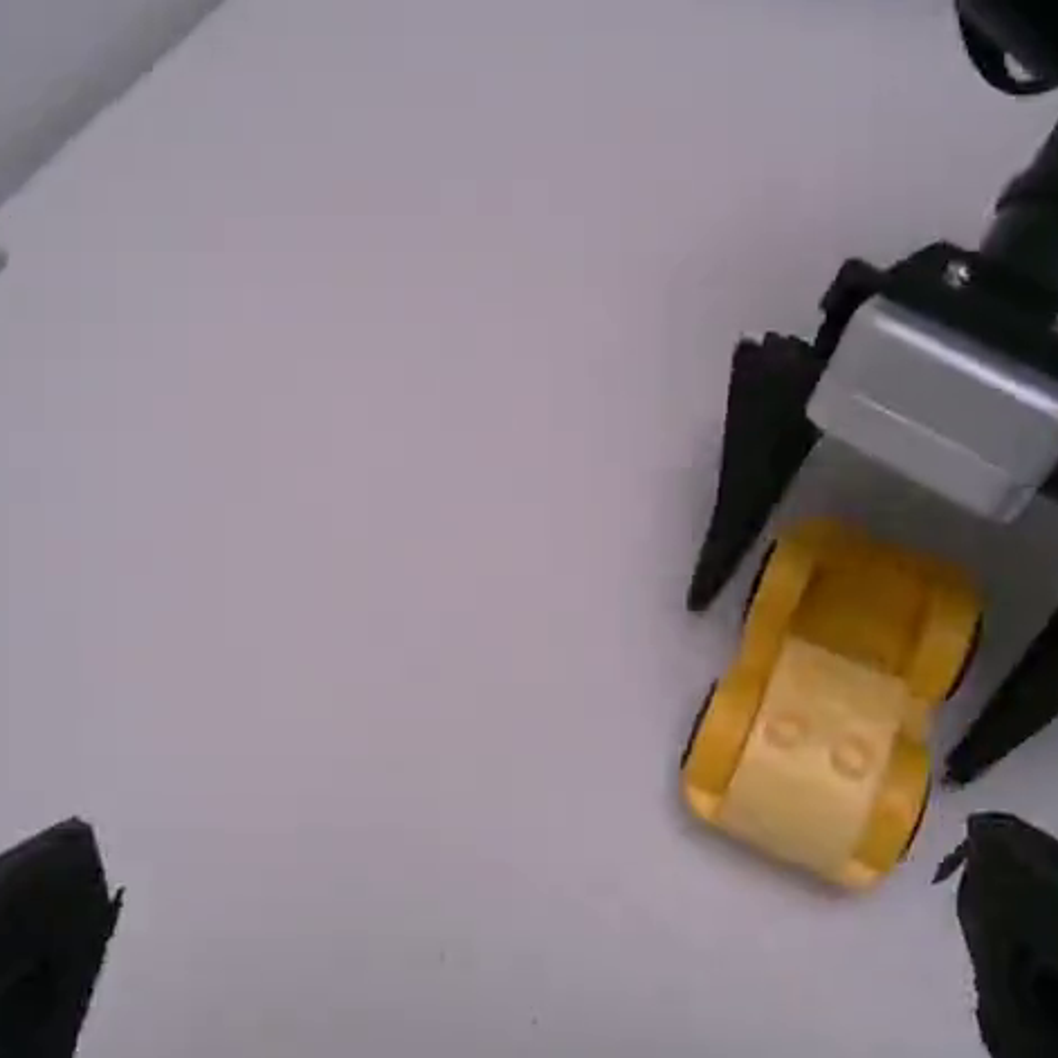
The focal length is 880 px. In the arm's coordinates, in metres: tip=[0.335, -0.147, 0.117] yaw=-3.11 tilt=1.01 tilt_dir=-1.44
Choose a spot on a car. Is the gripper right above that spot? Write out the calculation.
Car: pixel (832, 699)
Spot straight below the gripper: (622, 985)
Offset right in the picture ≈ 0.057 m
Offset up in the picture ≈ 0.059 m
Picture right, in the arm's axes = (cos(yaw), sin(yaw)) = (cos(-3.11), sin(-3.11)) = (-1.000, -0.032)
Picture up, in the arm's axes = (-sin(yaw), cos(yaw)) = (0.032, -1.000)
Move = offset right × picture right + offset up × picture up = 0.057 × (-1.000, -0.032) + 0.059 × (0.032, -1.000) = (-0.055, -0.061) m
Target = tip + move = (0.335, -0.147) + (-0.055, -0.061) = (0.280, -0.208) m
Length of the move = √((-0.055)² + (-0.061)²) = 0.082 m
Lined up (within 0.02 m)? 0.082 ≥ 0.02, so no
